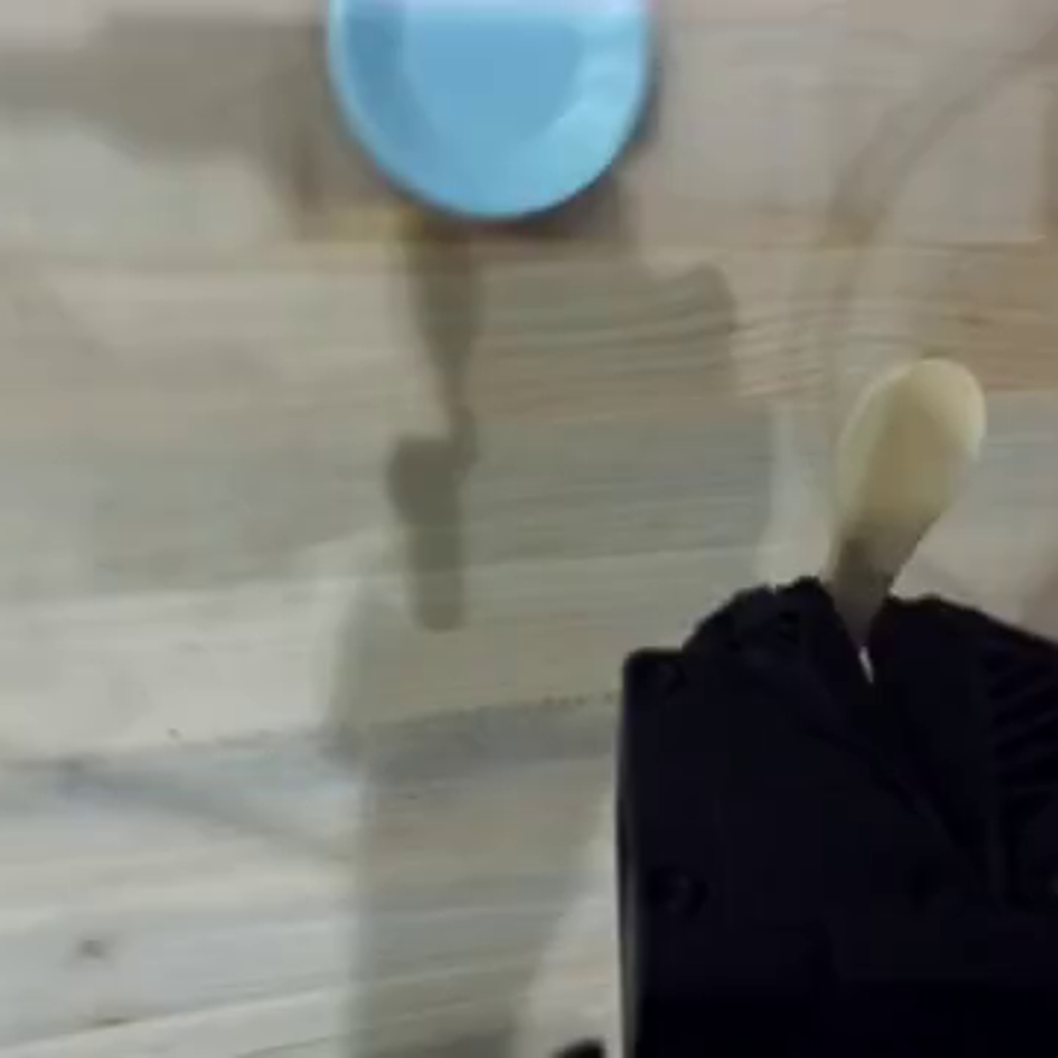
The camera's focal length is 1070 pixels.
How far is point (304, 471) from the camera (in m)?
0.294
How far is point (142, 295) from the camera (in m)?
0.270
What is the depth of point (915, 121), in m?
0.311
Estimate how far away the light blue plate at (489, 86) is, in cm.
27.0
